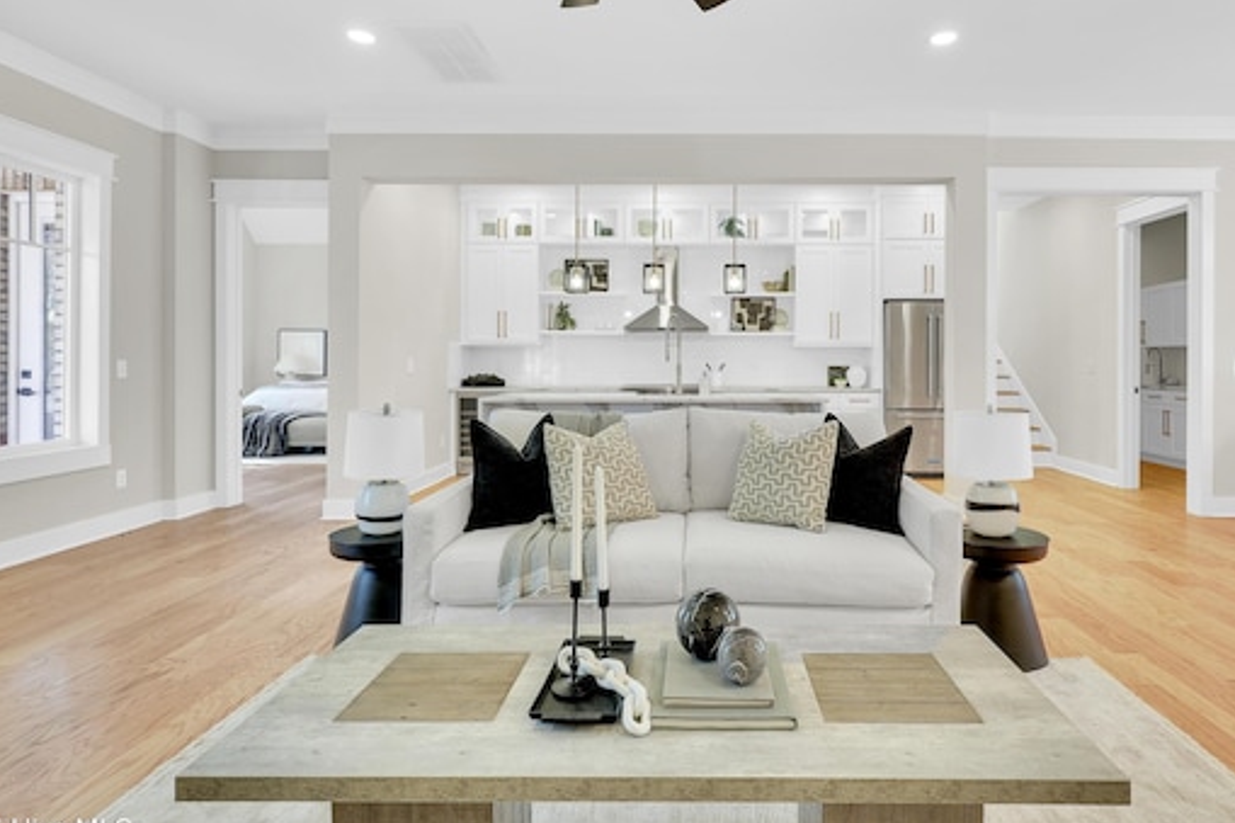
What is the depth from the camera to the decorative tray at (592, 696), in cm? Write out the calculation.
Edge pixels: (530, 706), (622, 705)
True span parallel to the image plane ≈ 18.1 cm
Apparent span = √((622 - 530)² + (706 - 705)²) = 92 px
Focal length ≈ 790 px
Depth = focal length × true span / apparent span = 790 × 18.1 / 92 = 155.4 cm
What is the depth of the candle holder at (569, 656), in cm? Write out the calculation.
Edge pixels: (580, 577), (561, 701)
True span parallel to the image plane ≈ 25.4 cm
Apparent span = √((580 - 561)² + (701 - 577)²) = 125 px
Depth = focal length × true span / apparent span = 790 × 25.4 / 125 = 160.5 cm
